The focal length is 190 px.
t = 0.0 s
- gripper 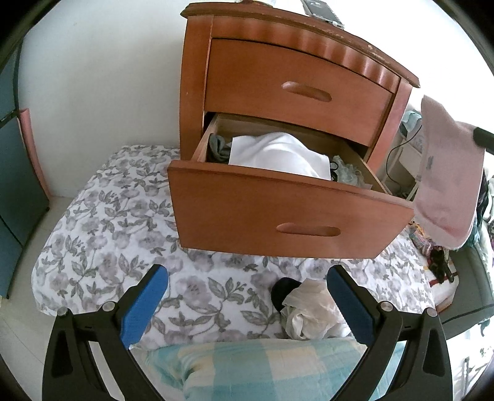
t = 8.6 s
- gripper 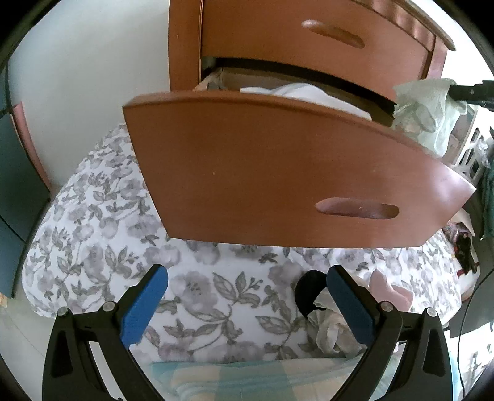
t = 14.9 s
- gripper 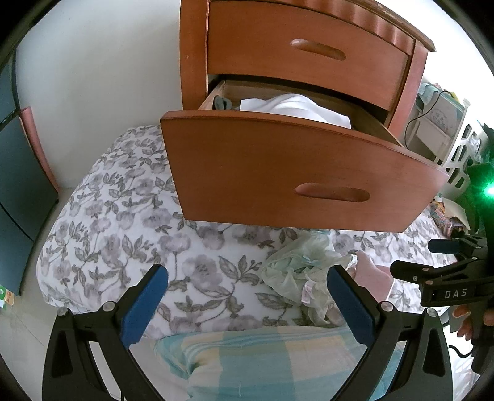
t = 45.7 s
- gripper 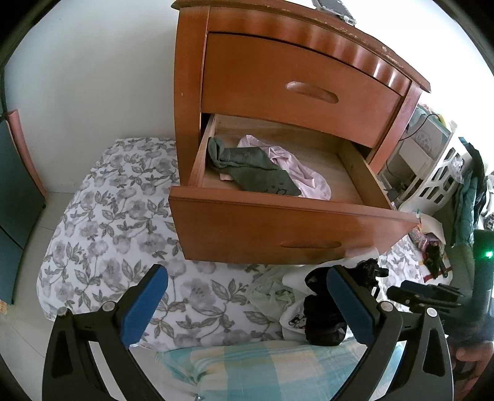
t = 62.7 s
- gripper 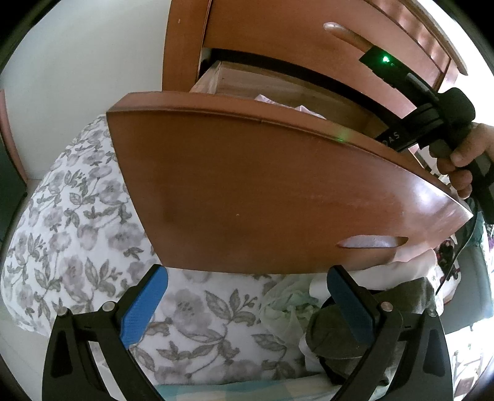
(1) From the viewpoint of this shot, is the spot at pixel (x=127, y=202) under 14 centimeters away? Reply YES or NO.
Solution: NO
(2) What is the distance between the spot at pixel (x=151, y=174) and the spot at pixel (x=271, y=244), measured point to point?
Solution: 8.7 centimeters
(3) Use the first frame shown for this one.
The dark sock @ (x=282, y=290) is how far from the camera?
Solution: 36.2 centimeters
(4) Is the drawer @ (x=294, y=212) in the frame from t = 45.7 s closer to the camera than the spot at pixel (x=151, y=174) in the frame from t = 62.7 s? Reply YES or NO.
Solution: NO
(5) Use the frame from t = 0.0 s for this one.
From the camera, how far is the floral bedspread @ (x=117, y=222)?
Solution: 43.2 centimeters
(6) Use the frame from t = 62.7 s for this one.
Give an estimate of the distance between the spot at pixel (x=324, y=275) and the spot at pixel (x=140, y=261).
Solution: 28.6 centimeters
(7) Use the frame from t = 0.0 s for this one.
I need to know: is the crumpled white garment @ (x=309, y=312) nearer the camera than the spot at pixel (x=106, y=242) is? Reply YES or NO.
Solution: YES
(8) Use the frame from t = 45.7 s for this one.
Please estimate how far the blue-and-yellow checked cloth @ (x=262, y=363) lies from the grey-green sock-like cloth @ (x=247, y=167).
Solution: 31.9 centimeters
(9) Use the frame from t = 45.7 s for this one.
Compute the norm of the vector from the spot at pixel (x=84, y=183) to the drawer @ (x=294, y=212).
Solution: 70.0 centimeters
